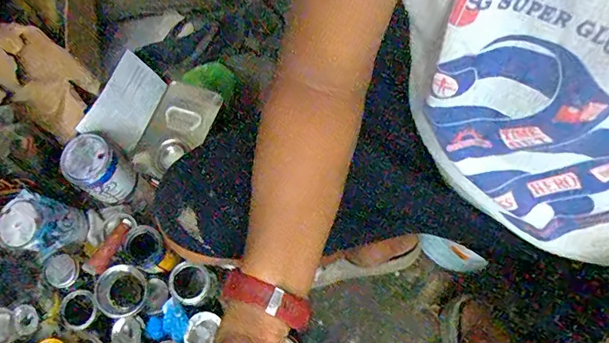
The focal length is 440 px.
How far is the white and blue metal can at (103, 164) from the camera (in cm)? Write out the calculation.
Endpoints: (65, 145), (133, 191)
Actual size ~ 16.9 cm
Apparent size = sqrt((133 - 65)**2 + (191 - 145)**2) = 82 px
Depth = focal length * actual size / apparent size = 440 * 16.9 / 82 = 90.7 cm
